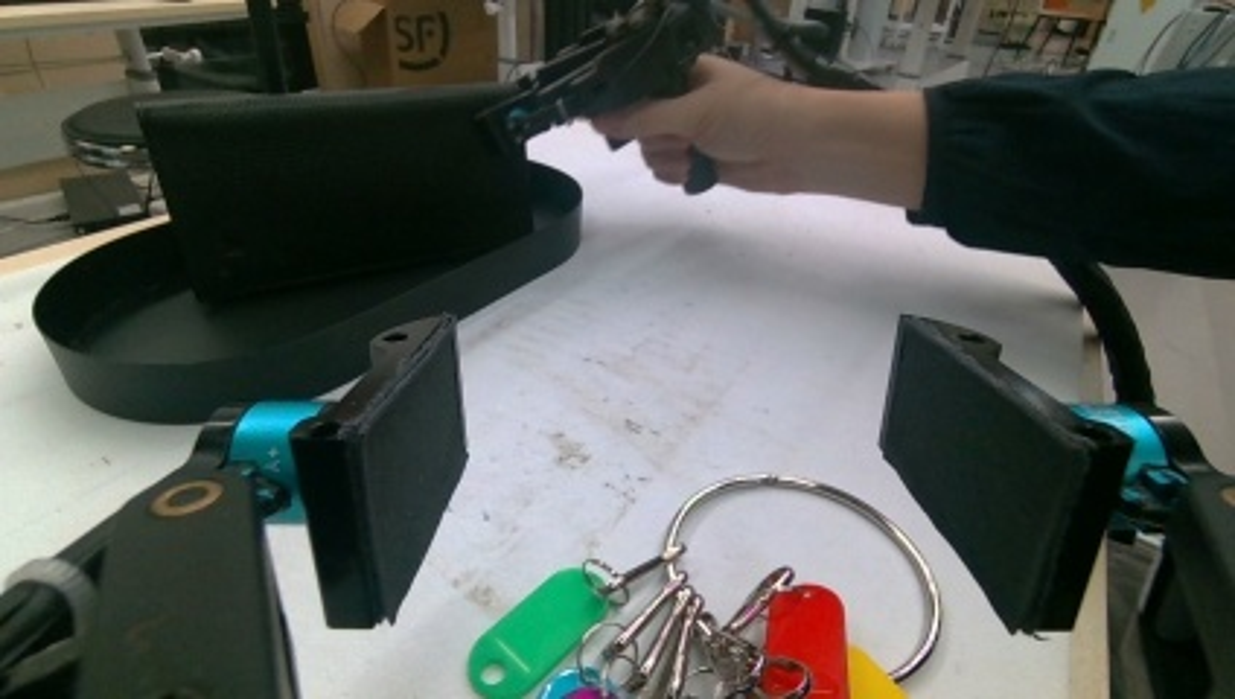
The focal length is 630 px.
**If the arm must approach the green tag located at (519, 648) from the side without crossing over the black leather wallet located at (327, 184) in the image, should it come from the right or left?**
right

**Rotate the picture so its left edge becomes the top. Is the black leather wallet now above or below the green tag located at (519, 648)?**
above

